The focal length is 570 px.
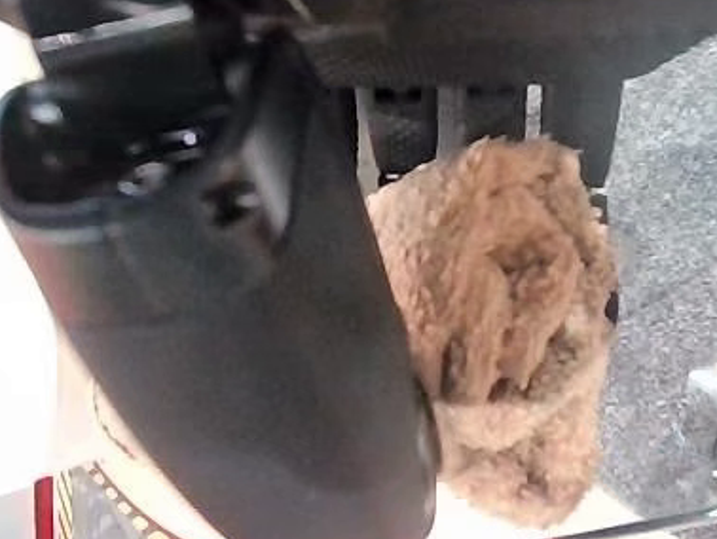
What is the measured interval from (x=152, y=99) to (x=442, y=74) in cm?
3.5

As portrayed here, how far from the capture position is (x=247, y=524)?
0.089 m

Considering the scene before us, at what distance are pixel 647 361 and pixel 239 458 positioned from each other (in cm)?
54.8

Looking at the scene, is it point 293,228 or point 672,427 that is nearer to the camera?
point 293,228

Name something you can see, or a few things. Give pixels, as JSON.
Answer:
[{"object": "cloth", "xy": [507, 323]}]

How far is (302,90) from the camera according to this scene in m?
0.067

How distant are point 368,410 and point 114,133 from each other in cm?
4.8

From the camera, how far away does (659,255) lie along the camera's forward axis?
519 millimetres

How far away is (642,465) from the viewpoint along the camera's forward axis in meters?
0.544

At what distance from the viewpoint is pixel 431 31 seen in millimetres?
61

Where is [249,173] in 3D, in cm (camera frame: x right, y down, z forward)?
(-1.1, -1.0, 6.1)

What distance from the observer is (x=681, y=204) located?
1.648 feet

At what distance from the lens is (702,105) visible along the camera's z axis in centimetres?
48.2

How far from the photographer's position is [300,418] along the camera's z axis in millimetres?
78

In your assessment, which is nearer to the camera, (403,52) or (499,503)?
(403,52)

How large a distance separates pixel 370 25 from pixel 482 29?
0.040ft

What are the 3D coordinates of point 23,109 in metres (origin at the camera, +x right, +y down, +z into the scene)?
(-0.036, -0.018, 0.067)

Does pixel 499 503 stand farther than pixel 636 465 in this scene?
No
